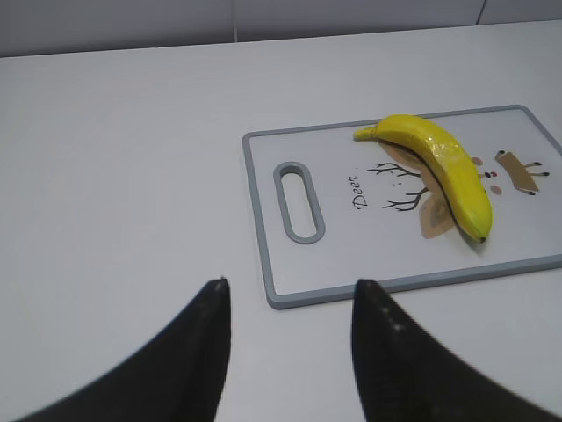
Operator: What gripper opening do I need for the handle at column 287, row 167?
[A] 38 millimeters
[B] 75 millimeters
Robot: [A]
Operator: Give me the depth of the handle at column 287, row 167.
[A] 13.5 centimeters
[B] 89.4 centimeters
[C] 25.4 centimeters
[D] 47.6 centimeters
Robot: [D]
